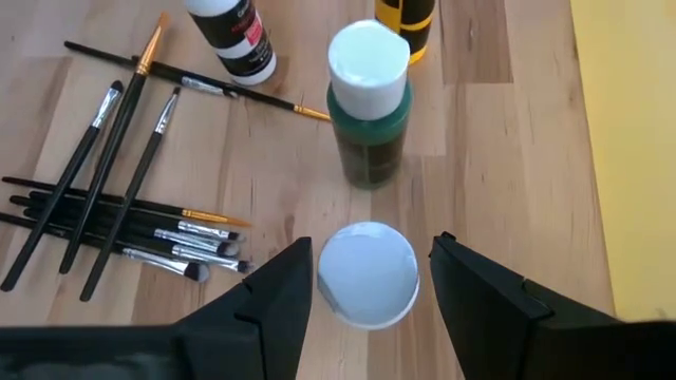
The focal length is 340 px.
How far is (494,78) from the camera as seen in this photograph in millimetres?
216

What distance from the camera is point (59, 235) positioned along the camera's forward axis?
0.202m

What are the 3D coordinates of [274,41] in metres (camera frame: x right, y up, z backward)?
(-0.050, 0.105, -0.239)

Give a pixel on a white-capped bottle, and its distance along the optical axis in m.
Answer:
(367,273), 0.101 m

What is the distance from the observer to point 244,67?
8.16 inches

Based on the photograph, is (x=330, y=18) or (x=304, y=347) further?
(x=330, y=18)

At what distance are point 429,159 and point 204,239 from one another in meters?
0.138

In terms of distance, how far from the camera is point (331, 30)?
238 mm

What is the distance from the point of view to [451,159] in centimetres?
20.2

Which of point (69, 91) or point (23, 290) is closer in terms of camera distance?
point (23, 290)

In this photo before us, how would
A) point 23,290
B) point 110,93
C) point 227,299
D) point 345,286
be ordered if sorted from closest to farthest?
point 227,299 → point 345,286 → point 23,290 → point 110,93

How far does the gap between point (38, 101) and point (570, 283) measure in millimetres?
357

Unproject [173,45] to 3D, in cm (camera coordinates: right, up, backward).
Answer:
(-12.4, 10.5, -24.5)

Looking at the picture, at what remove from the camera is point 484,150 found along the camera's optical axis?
0.202 metres

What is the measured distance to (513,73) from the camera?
0.708ft

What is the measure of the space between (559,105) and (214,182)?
0.215m

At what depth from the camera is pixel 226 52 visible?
0.639 ft

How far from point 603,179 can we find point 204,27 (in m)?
0.234
